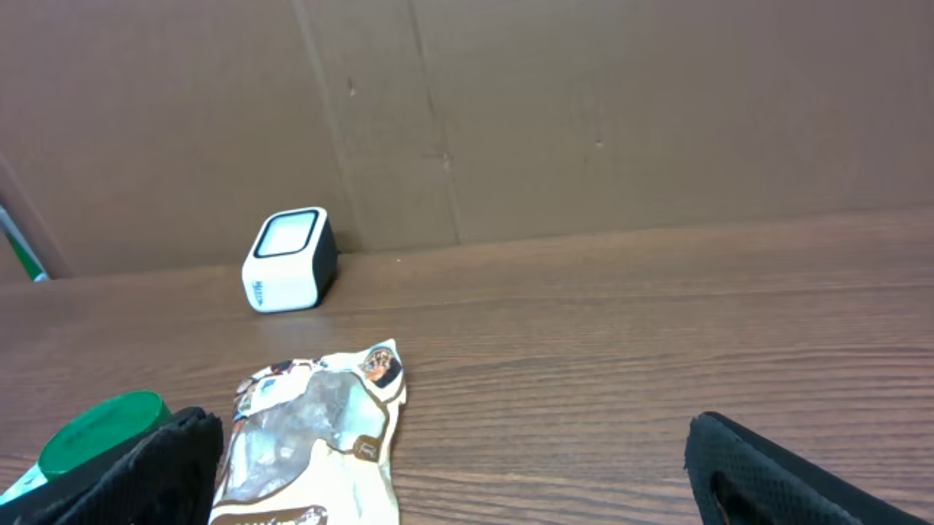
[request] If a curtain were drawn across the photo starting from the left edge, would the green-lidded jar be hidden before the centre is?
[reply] Yes.
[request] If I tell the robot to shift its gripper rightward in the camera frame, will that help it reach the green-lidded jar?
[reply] No.
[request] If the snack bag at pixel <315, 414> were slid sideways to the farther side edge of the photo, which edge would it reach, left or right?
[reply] Right.
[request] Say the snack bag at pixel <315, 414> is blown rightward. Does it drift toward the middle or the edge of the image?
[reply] The middle.
